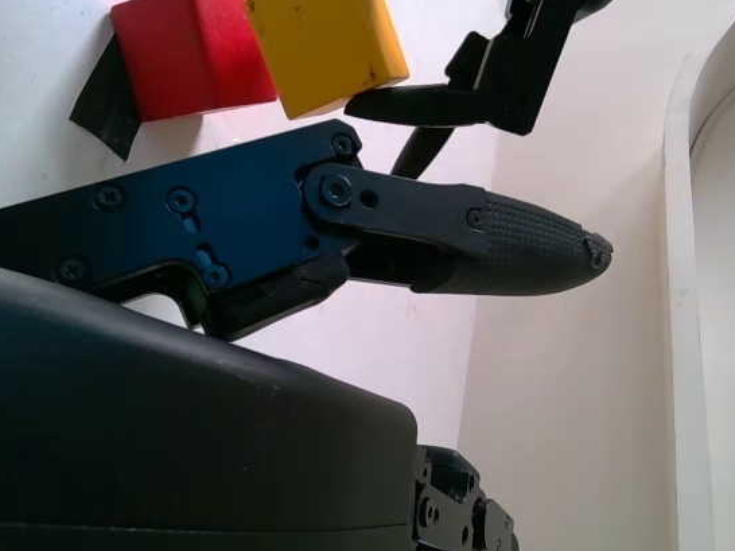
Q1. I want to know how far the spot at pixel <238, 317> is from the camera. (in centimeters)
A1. The spot at pixel <238, 317> sits about 8.4 cm away.

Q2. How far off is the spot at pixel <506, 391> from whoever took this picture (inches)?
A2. Around 21.9 in.

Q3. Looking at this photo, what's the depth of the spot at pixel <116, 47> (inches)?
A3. 8.8 in.

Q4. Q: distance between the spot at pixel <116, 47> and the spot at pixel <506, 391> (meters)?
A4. Just about 0.472 m.

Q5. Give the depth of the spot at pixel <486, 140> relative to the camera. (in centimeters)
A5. It's about 67.5 cm away.

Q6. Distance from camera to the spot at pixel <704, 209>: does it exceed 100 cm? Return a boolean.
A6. false

